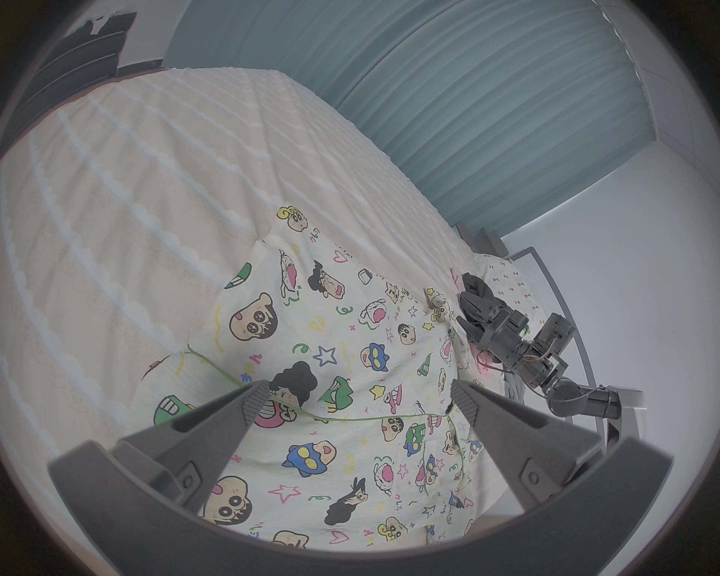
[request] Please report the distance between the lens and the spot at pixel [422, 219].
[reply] Roughly 774 mm
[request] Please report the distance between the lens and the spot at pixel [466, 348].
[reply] Roughly 461 mm
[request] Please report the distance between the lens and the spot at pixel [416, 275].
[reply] Roughly 484 mm
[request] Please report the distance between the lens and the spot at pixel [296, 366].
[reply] Roughly 177 mm
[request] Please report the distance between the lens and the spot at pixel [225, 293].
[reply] Roughly 163 mm
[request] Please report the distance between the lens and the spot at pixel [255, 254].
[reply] Roughly 192 mm
